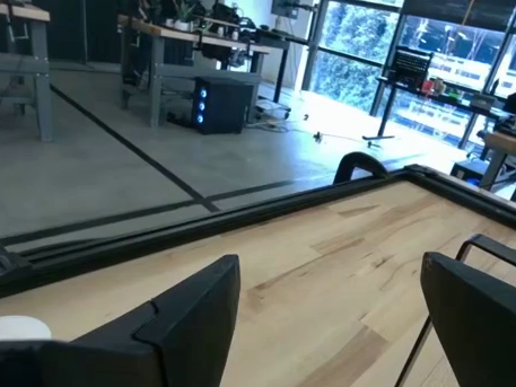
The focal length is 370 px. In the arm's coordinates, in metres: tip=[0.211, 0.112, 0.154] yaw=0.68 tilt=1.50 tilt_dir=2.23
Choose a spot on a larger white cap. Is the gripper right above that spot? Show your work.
Larger white cap: pixel (8, 327)
Spot straight below the gripper: below the image
Gap right in the image ~ -0.139 m
Gap up in the image ~ 0.055 m
Image right, in the arm's axes = (cos(yaw), sin(yaw)) = (cos(0.68), sin(0.68)) = (0.778, 0.629)
Image up, in the arm's axes = (-sin(yaw), cos(yaw)) = (-0.629, 0.778)
Move = gap right * image right + gap up * image up = -0.139 * (0.778, 0.629) + 0.055 * (-0.629, 0.778) = (-0.143, -0.045) m
Target = tip + move = (0.211, 0.112) + (-0.143, -0.045) = (0.068, 0.067) m
Distance to move = sqrt((-0.143)**2 + (-0.045)**2) = 0.150 m
Lined up (within 0.02 m)? 0.150 >= 0.02, so no
